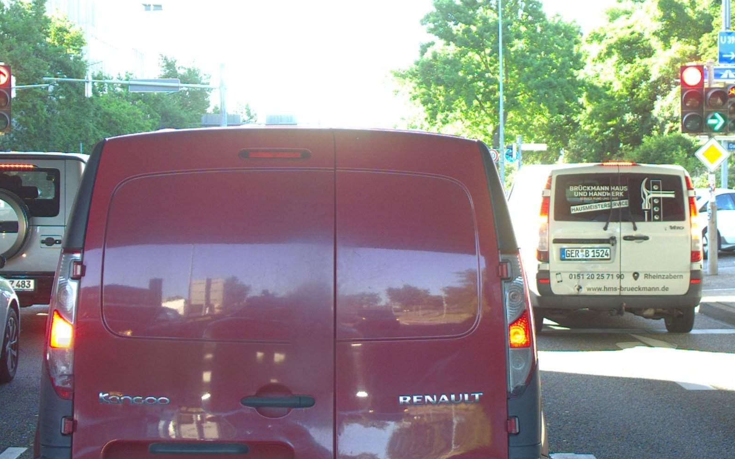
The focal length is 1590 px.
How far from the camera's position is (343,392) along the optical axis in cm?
508

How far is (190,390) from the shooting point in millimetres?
5096

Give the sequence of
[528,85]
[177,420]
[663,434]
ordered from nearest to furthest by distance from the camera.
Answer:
[177,420]
[663,434]
[528,85]

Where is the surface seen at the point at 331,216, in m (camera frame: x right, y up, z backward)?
(-0.11, 0.04, -5.12)

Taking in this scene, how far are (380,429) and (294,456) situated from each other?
286 mm

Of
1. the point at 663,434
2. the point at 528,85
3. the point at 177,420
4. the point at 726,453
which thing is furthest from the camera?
the point at 528,85

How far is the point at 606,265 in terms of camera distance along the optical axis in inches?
647

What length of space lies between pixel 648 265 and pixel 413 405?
38.3 ft

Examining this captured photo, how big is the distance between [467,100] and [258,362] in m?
68.8

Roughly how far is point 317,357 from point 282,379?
0.44 ft

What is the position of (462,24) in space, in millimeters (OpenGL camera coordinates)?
(4400, 9424, -73776)

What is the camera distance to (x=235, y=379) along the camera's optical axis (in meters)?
5.07

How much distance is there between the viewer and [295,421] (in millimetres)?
5020

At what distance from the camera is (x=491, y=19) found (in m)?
73.8

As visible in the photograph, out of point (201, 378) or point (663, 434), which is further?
point (663, 434)

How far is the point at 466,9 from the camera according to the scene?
7277 centimetres

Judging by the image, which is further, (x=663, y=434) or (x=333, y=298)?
(x=663, y=434)

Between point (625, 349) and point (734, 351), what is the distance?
110 centimetres

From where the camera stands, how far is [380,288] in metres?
5.09

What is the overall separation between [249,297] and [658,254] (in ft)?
38.8

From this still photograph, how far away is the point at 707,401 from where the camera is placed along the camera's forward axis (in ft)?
39.5

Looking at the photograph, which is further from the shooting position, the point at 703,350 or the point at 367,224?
the point at 703,350

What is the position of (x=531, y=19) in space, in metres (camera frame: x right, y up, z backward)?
(7.74, 9.84, -75.11)
